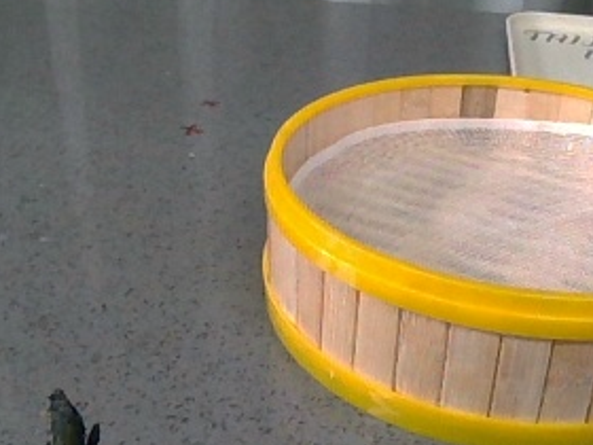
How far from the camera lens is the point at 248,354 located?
1.121 ft

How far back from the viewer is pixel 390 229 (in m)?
0.379

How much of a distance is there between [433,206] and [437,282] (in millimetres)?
132

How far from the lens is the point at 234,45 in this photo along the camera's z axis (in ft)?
2.311

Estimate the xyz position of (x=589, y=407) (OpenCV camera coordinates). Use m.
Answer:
(0.100, 0.063, 0.279)

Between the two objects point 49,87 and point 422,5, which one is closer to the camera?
point 49,87

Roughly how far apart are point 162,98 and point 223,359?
0.298 m

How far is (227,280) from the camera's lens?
0.390 meters

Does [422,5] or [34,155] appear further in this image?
[422,5]

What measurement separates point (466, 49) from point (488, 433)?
48.4 centimetres

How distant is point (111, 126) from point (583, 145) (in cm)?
28.9

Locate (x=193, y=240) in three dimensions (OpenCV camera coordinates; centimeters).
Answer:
(-5.0, 0.9, 42.4)

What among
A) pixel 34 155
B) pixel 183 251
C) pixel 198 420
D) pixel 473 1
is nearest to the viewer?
pixel 198 420

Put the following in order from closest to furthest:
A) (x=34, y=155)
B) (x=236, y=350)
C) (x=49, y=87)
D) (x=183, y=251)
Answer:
1. (x=236, y=350)
2. (x=183, y=251)
3. (x=34, y=155)
4. (x=49, y=87)

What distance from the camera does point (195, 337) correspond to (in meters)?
0.352

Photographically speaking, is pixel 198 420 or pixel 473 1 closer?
pixel 198 420

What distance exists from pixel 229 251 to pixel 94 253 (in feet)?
0.210

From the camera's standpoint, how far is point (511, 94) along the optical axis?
448mm

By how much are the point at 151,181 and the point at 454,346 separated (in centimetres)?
25.2

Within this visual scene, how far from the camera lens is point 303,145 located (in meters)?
0.395

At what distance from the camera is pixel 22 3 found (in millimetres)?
802

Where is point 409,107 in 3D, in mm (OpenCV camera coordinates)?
(60, -60, 445)

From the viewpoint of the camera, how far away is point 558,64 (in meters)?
0.692
